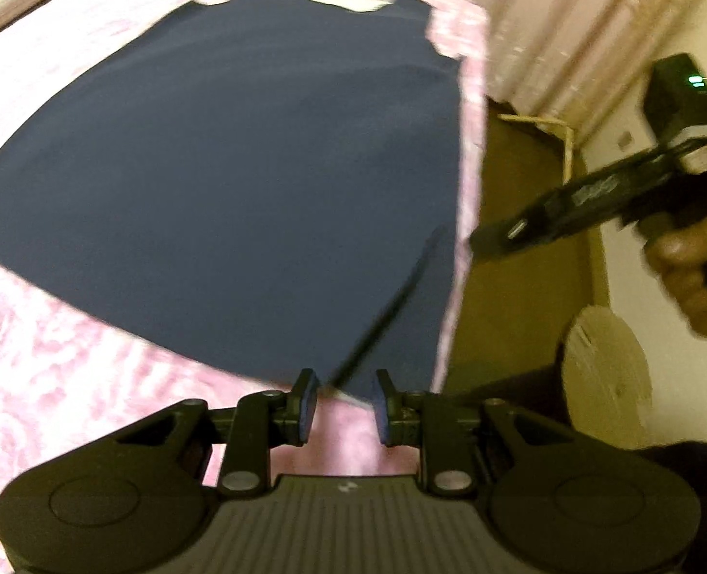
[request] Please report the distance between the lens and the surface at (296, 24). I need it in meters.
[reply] It's about 0.361 meters away.
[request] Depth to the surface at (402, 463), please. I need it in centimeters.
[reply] That's 17.8 centimeters.
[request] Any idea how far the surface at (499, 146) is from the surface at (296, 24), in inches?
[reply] My estimate is 49.0 inches.
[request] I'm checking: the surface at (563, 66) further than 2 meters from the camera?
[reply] No
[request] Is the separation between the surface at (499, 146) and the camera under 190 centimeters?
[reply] Yes
